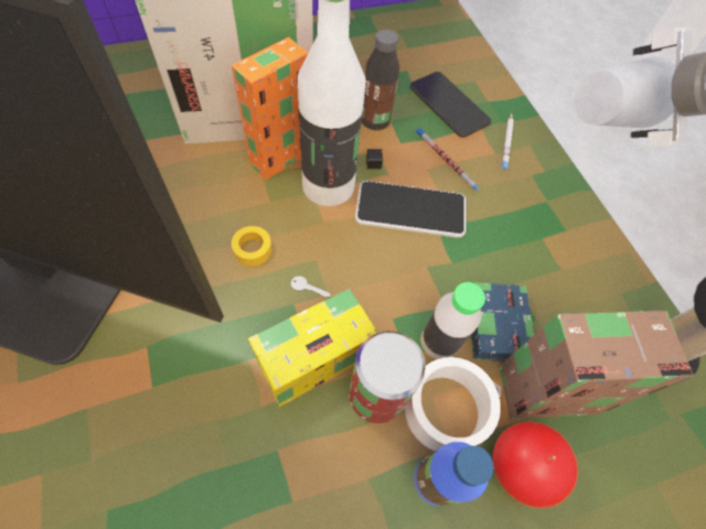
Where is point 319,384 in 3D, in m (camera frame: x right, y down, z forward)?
(-0.039, 0.138, 0.540)

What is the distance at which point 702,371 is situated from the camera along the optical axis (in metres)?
0.583

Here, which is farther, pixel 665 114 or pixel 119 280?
pixel 665 114

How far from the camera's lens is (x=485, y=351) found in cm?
54.7

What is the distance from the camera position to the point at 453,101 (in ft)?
2.556

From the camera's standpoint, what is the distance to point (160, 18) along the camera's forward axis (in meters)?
0.535

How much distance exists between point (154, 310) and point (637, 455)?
587 mm

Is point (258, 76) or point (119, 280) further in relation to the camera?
point (258, 76)

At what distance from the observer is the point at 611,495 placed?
507 millimetres

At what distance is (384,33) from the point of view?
24.92 inches

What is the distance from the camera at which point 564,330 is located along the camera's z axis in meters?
0.419

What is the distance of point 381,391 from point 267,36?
0.443 meters

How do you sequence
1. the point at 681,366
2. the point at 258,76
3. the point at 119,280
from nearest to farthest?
the point at 681,366 → the point at 119,280 → the point at 258,76

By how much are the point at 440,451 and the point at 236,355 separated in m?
0.261

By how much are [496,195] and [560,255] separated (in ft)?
0.411

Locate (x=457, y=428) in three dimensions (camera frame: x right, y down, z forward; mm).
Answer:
(118, 185, 531)

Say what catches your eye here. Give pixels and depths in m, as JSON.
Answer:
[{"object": "pen", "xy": [507, 143], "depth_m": 0.740}, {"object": "box", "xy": [311, 346], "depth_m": 0.489}, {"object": "can", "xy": [385, 376], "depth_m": 0.430}]

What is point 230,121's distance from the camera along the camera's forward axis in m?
0.683
